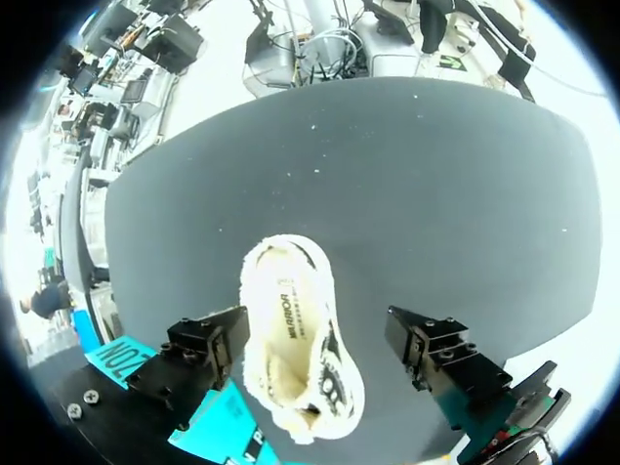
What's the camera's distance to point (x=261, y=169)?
8.6 inches

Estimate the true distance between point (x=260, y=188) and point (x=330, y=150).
3.3 inches

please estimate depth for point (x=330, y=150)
7.9 inches

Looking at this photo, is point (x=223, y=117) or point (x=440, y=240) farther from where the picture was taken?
Point (x=223, y=117)

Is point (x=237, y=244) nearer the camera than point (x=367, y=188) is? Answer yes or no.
No

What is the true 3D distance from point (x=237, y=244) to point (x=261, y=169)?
3.5 inches

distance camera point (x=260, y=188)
8.6 inches

